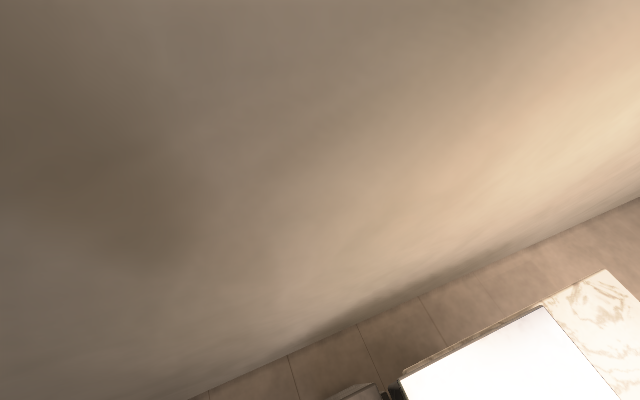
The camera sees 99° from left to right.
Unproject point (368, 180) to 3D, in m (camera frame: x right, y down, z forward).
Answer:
(0.086, -0.035, 0.485)

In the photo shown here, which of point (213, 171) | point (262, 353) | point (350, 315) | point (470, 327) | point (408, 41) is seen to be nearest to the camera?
point (408, 41)

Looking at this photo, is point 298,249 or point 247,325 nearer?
point 298,249

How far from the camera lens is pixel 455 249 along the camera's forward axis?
124.9cm

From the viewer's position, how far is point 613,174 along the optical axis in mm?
1292

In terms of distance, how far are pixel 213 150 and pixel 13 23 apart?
6.42 inches

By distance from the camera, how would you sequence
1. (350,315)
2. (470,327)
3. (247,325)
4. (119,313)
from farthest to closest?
1. (470,327)
2. (350,315)
3. (247,325)
4. (119,313)

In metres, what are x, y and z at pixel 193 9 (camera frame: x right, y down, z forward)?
(-0.093, -0.140, 0.201)

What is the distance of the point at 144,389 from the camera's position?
3.490ft

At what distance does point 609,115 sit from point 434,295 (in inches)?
66.49

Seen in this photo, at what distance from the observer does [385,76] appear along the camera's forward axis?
318 mm

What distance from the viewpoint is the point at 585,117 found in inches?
25.03

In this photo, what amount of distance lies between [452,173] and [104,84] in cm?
59.7

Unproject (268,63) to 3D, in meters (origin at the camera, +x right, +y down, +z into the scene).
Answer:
(-0.048, -0.127, 0.254)

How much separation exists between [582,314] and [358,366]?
124.2cm

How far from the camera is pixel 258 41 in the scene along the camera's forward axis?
0.236 m

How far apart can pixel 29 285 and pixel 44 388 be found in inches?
21.19

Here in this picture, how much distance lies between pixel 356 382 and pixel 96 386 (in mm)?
1449

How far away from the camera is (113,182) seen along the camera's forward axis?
0.951ft

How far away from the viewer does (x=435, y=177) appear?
0.580m

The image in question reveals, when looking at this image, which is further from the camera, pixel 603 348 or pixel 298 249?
pixel 603 348

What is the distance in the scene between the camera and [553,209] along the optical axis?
1408mm

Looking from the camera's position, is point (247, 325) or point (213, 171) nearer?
point (213, 171)
